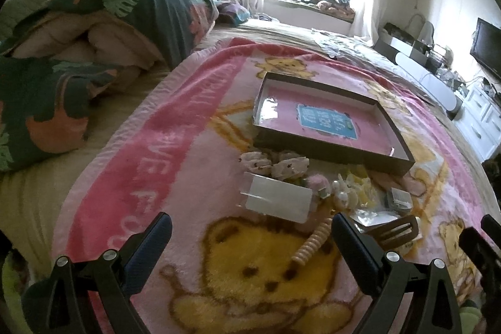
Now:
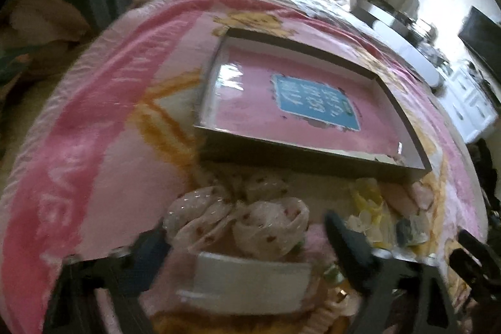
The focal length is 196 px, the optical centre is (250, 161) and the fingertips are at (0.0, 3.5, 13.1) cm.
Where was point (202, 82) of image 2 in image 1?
[253, 108]
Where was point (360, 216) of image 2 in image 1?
[346, 178]
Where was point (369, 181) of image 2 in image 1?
[358, 166]
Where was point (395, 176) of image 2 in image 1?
[381, 164]
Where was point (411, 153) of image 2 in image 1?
[400, 154]
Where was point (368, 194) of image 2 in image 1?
[357, 173]
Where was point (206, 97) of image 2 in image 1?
[256, 115]
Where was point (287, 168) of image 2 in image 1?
[303, 153]
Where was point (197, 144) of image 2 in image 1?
[252, 137]
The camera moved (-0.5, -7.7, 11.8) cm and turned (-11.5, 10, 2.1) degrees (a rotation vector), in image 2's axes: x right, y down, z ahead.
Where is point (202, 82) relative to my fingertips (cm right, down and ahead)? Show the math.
Same point in image 1: (253, 108)
Lens distortion: too large to triangulate
Depth by eye ≈ 15.9 cm
Right of the camera ≈ -4.2 cm
Down from the camera ≈ -6.9 cm
Offset = (right, down, depth) − fingertips = (-4.2, -6.9, 15.9) − (0.0, 3.5, 13.1) = (-4.2, -10.4, 2.8) cm
Is that point where the fingertips would close? no
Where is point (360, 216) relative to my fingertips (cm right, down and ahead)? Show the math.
Same point in image 1: (346, 178)
Lens distortion: too large to triangulate
Depth by eye ≈ 14.1 cm
Right of the camera ≈ 9.2 cm
Down from the camera ≈ 4.6 cm
Offset = (right, down, depth) − fingertips = (9.2, 4.6, 14.1) − (0.0, 3.5, 13.1) = (9.2, 1.1, 1.0) cm
Is that point where the fingertips would close? no
